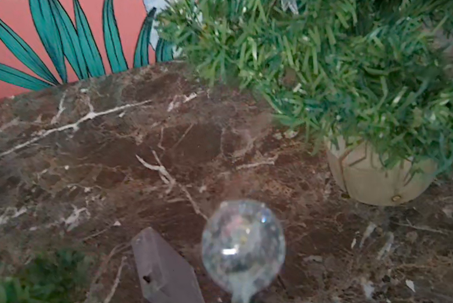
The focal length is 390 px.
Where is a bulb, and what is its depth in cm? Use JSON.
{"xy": [252, 219], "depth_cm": 8.8}
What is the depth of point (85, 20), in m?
0.602
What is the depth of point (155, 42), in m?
0.620
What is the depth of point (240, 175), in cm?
40.9
